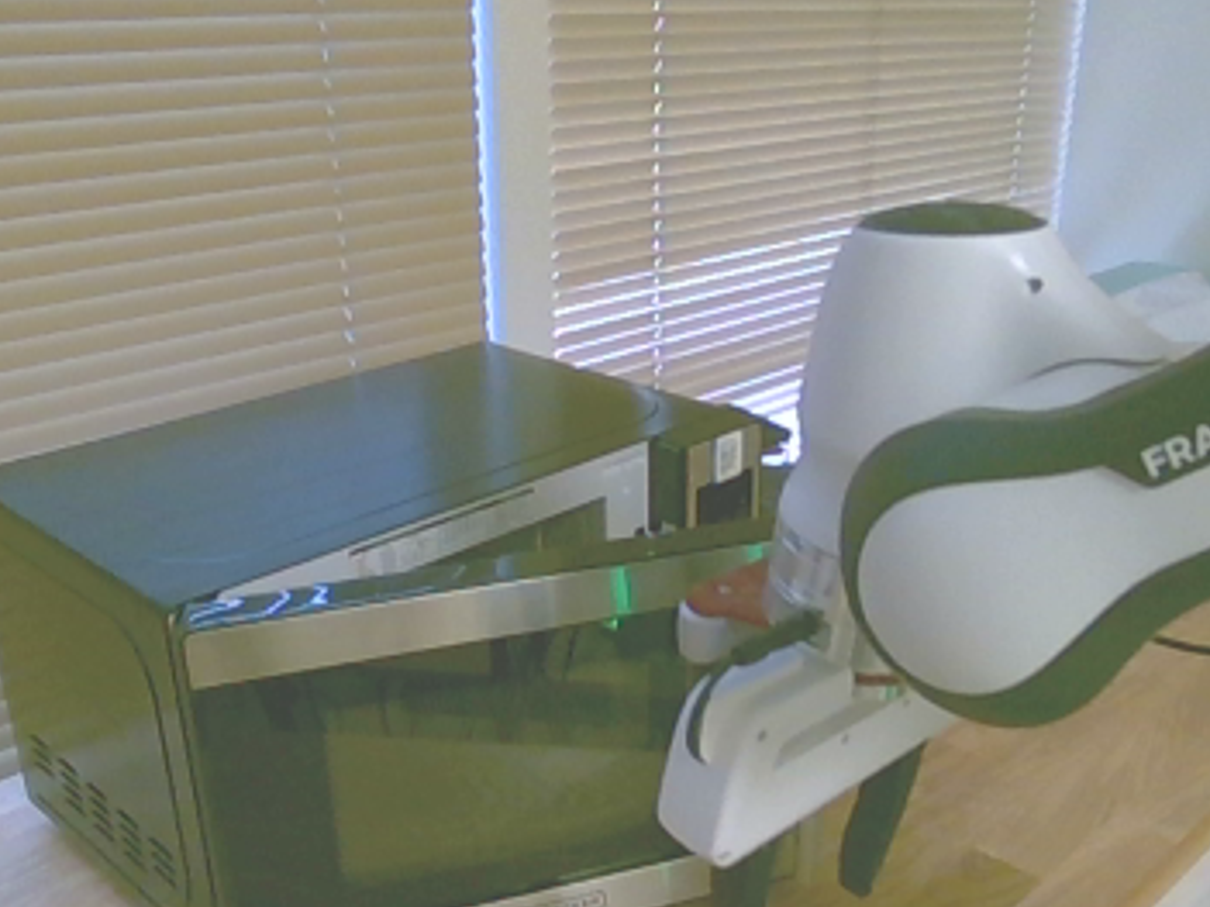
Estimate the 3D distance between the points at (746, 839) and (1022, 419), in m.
0.230
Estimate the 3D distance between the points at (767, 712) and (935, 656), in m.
0.127
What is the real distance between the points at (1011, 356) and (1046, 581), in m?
0.127
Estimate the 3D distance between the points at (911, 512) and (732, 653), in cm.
13.4
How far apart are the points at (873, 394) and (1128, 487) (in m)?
0.141
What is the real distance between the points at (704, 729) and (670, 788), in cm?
3.8
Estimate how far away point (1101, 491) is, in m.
0.377
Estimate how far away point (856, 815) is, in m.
0.679
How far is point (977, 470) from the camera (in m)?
0.396
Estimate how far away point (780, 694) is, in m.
0.535
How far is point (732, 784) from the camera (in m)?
0.534
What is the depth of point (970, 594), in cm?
39.8
